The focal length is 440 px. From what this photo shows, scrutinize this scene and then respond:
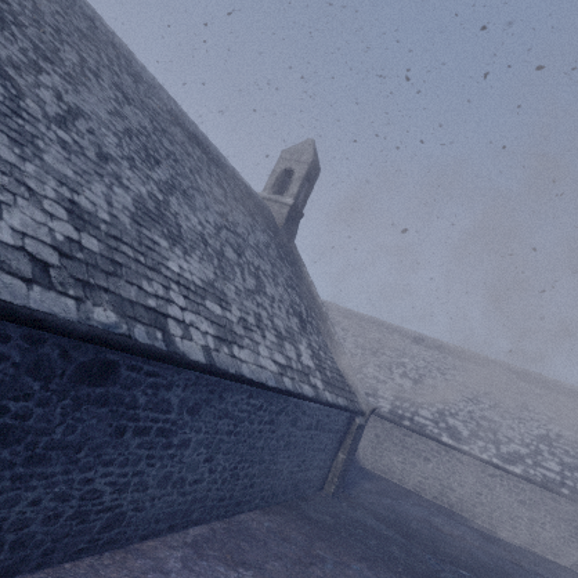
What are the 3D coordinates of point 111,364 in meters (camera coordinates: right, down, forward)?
(-2.14, 0.91, 5.72)

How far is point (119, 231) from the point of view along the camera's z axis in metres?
6.67

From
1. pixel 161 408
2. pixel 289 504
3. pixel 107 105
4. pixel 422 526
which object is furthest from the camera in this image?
pixel 422 526

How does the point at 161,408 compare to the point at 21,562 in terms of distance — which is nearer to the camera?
the point at 21,562

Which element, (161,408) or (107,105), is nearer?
(161,408)

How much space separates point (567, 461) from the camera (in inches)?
847

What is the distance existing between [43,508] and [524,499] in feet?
72.3

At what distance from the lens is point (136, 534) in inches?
283

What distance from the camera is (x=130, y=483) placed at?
22.0 feet

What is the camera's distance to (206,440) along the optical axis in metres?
8.08

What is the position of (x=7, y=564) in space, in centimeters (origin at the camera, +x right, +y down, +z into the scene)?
(-308, 305, 537)

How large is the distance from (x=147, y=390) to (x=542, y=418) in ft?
82.2

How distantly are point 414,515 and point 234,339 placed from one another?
42.8 feet

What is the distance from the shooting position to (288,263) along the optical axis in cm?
1681

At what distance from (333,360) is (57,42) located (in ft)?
39.1

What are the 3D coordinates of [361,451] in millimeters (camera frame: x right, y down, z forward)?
(4089, 8866, 24288)

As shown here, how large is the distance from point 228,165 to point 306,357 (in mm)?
7661

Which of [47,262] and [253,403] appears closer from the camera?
[47,262]

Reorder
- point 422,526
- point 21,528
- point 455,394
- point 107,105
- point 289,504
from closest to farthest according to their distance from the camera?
point 21,528 < point 107,105 < point 289,504 < point 422,526 < point 455,394

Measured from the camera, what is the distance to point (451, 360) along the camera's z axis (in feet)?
95.2

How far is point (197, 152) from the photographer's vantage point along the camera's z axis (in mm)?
12904

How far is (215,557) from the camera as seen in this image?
25.4ft

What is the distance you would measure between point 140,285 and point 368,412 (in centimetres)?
1183
